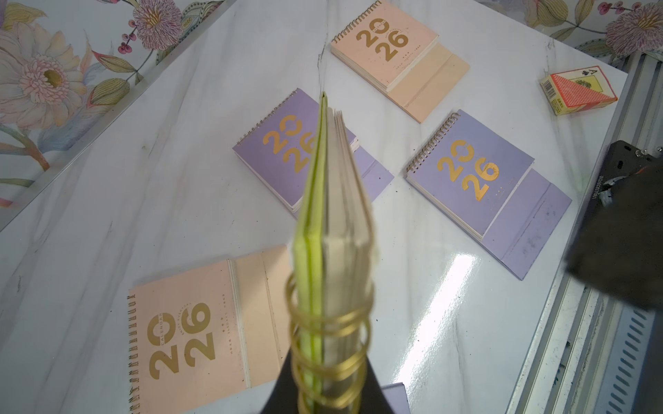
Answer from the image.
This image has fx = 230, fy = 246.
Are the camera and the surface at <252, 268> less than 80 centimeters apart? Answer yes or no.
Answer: Yes
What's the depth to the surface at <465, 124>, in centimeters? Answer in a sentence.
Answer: Along the camera's viewing axis, the surface at <465, 124> is 37.8 centimeters out.
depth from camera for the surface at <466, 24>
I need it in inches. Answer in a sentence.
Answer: Looking through the camera, the surface at <466, 24> is about 17.9 inches away.
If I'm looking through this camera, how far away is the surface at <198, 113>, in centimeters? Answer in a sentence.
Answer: In this image, the depth of the surface at <198, 113> is roughly 39.9 centimeters.
